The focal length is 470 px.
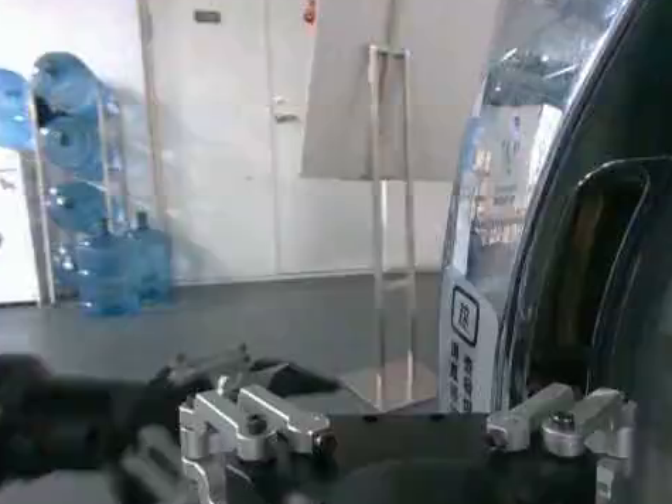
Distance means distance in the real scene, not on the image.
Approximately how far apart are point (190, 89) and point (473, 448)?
10.501 feet

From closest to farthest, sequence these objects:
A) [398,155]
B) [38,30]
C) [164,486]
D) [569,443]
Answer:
[569,443] < [164,486] < [398,155] < [38,30]

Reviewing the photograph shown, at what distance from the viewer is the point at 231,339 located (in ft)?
6.938

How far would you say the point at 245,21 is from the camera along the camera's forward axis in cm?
299.6

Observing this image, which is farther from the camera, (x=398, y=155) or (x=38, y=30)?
(x=38, y=30)

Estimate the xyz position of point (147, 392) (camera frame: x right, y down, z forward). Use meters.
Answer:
(-0.110, 0.083, 0.282)

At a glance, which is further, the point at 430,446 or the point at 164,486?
the point at 164,486

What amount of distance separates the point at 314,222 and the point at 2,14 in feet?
6.752

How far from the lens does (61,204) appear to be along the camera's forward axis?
9.247 feet

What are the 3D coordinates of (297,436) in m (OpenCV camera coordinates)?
(-0.010, 0.052, 0.131)

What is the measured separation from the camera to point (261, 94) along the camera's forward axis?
3.080 m

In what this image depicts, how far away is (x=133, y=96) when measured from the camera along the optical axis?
9.489 feet

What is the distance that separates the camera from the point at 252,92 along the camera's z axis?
3070 millimetres

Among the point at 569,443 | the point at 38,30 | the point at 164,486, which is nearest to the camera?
the point at 569,443

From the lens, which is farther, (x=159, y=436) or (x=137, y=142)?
(x=137, y=142)

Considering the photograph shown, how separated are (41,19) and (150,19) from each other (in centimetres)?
56.1

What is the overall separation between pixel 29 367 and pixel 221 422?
7.43 inches

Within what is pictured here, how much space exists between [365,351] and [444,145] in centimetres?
96.8

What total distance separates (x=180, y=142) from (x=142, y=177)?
0.320 m

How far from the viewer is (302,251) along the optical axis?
3.166 meters

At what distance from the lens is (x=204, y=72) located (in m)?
2.998

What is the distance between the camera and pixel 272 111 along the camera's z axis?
3096mm

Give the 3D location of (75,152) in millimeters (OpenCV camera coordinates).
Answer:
(-1435, -551, 2714)
